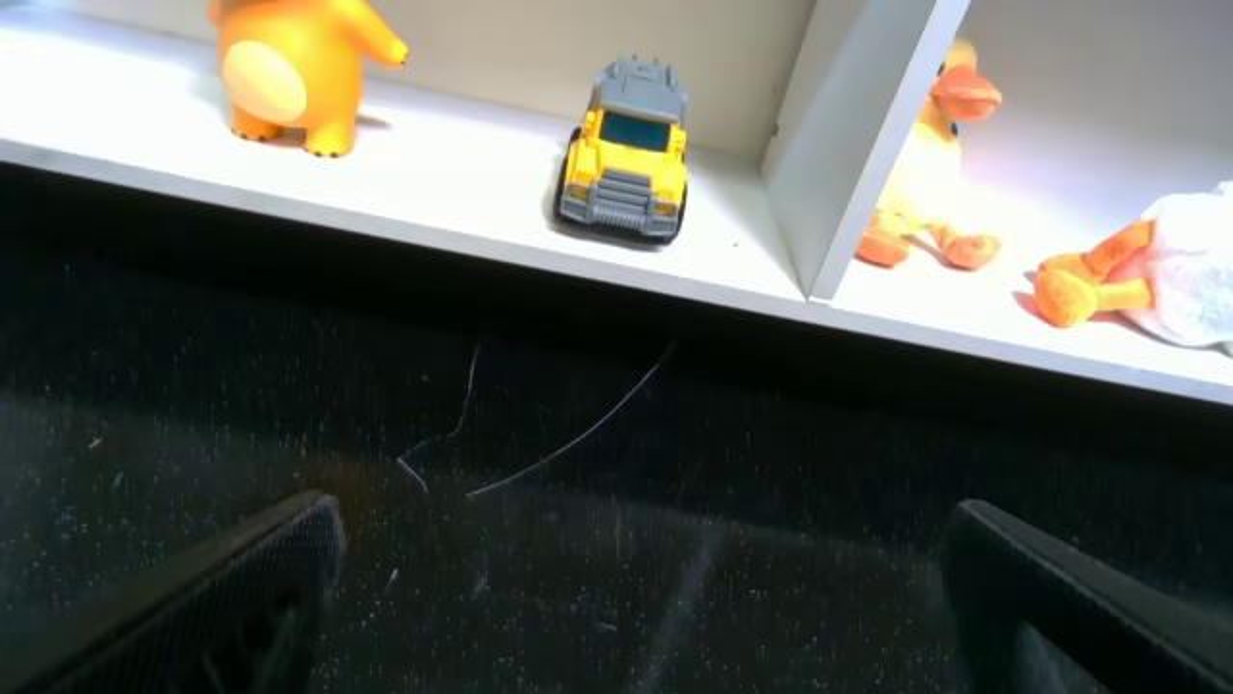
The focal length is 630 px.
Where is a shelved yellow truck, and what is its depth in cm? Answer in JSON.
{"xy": [623, 186], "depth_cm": 27.9}
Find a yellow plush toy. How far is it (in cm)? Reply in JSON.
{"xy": [293, 41], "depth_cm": 28.5}
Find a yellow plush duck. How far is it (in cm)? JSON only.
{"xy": [921, 193], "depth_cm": 34.4}
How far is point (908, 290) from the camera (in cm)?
32.2
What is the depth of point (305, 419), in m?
0.308
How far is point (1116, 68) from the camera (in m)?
0.369
